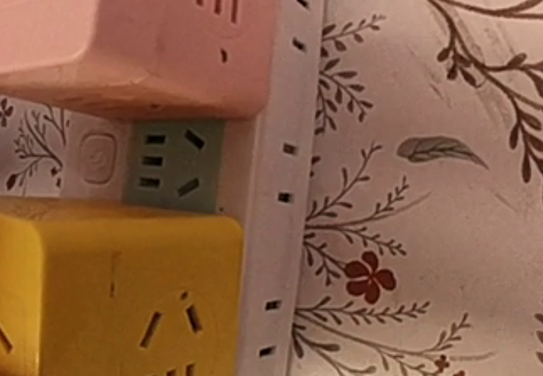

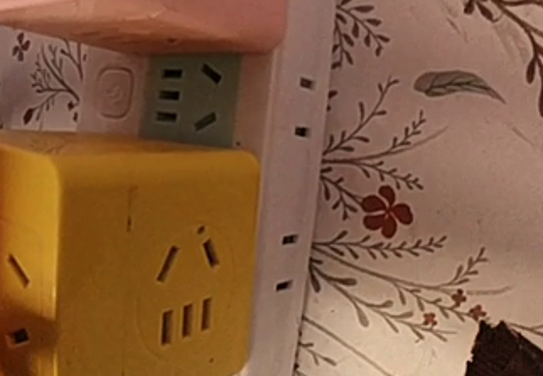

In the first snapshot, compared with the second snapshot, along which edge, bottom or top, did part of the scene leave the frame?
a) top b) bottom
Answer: b
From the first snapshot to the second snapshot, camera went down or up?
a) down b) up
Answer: a
